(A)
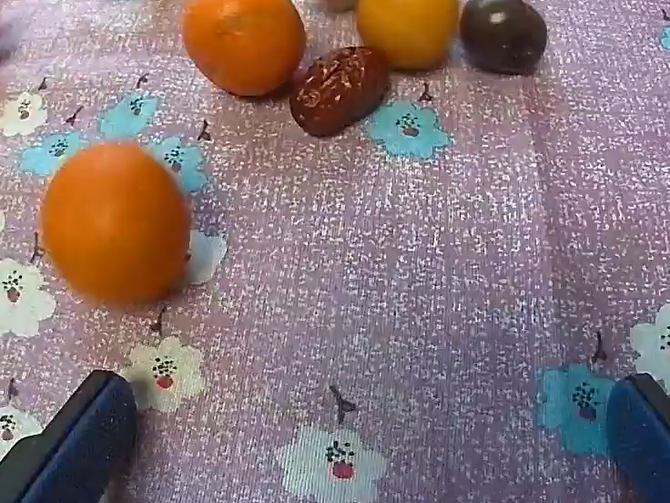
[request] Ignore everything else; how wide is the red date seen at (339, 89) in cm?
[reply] Roughly 2.1 cm.
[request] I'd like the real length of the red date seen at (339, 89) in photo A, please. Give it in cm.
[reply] Roughly 3.0 cm.
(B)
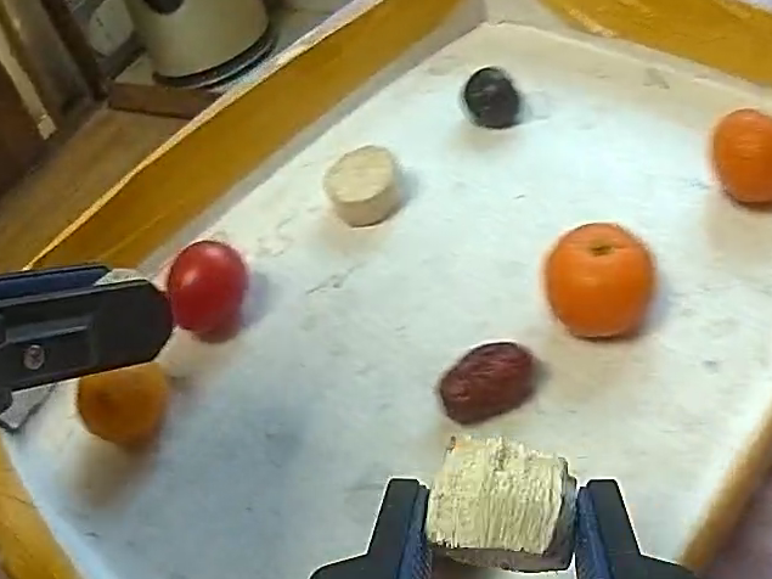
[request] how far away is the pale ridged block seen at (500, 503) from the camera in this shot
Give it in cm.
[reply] Roughly 11.1 cm.
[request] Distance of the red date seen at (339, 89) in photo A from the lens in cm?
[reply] Roughly 14.6 cm.
